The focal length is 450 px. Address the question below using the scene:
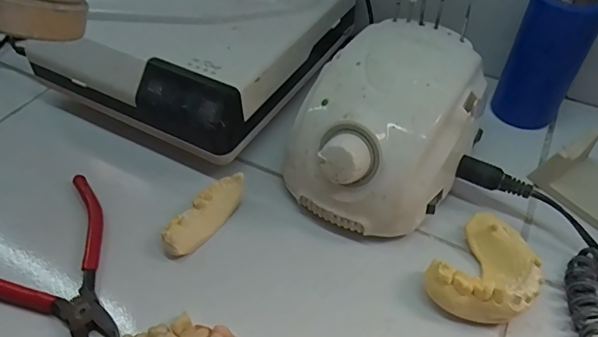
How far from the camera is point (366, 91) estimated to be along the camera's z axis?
275 mm

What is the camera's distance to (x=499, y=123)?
36.1 cm

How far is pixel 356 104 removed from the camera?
0.891 ft

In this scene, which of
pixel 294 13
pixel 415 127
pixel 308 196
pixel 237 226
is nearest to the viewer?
pixel 415 127

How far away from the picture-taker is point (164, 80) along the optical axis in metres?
0.31

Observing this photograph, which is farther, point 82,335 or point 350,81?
point 350,81

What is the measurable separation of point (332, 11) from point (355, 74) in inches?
4.57

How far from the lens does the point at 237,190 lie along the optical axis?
12.01 inches

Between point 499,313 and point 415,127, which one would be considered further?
point 415,127

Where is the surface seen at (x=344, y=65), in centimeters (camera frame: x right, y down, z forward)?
(2.9, -6.6, 29.1)

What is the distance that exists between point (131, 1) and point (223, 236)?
197 millimetres

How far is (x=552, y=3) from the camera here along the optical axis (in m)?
0.30

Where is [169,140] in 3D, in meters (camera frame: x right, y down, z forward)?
(-0.092, -0.020, 0.322)

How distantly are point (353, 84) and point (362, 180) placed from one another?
0.06 meters

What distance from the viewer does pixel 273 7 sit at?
0.35 meters

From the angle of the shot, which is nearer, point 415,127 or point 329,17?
point 415,127

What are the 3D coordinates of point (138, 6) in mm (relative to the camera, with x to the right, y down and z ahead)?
(-123, -124, 347)

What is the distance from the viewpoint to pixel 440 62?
0.29 metres

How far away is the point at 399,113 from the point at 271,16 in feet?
0.46

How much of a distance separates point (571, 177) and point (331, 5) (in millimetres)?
224

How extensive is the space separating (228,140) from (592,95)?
12.09 inches

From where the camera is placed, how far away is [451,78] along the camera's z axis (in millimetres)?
281

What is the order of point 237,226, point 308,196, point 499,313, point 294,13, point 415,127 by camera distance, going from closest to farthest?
1. point 499,313
2. point 415,127
3. point 308,196
4. point 237,226
5. point 294,13
